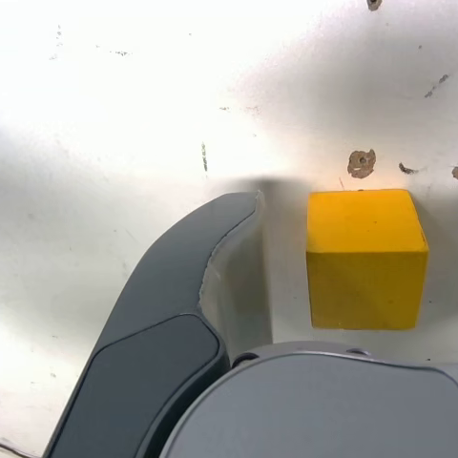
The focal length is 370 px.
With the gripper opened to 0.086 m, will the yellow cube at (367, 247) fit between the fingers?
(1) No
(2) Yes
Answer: (2)
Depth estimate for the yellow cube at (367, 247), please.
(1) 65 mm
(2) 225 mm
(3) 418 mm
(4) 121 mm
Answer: (4)
